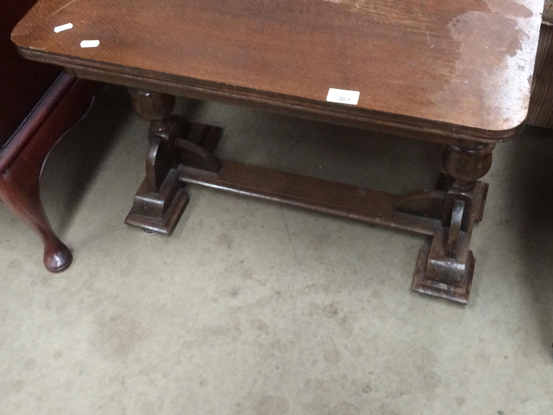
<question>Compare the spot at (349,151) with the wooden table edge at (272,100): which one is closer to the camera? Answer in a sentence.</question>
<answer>The wooden table edge at (272,100) is closer to the camera.</answer>
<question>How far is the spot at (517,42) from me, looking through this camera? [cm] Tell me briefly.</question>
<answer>139 cm or so.</answer>
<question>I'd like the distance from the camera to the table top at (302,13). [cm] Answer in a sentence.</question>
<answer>Its depth is about 146 cm.</answer>
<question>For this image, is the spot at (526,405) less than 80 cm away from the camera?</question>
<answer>No.</answer>
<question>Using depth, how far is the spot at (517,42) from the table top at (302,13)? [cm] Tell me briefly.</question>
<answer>About 34 cm.</answer>
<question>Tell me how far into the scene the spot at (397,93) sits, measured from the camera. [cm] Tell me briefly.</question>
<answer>Close to 134 cm.</answer>
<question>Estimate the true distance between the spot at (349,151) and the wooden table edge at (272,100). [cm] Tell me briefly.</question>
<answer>Estimated: 62 cm.</answer>
